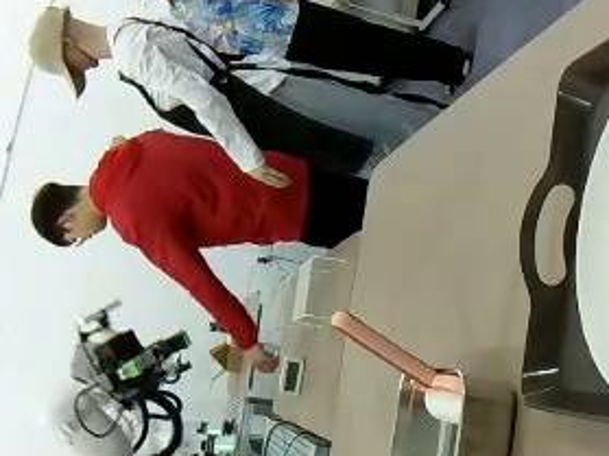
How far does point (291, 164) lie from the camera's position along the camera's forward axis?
2.241 metres

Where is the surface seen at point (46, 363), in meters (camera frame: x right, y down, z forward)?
(-1.419, 0.710, 4.144)

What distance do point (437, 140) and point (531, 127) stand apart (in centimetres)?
29.0

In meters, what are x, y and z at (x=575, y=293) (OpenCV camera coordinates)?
(0.211, 0.050, 0.595)

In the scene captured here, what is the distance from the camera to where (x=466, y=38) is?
380.2 centimetres

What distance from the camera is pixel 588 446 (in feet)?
1.775

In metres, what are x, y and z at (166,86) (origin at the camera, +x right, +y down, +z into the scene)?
(-0.388, -0.395, 2.177)

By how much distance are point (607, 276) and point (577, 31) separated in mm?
272

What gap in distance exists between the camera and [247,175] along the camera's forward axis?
2210 millimetres

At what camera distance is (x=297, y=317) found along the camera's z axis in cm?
250.8

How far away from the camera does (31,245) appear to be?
415.8 cm

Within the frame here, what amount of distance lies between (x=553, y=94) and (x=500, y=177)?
118 millimetres

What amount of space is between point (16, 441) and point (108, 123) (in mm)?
1810

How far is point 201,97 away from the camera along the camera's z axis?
2.140 m

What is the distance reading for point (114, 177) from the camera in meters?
2.202

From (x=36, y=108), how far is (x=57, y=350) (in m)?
1.318

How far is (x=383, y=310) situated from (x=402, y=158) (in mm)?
234

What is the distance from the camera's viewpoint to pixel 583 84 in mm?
620
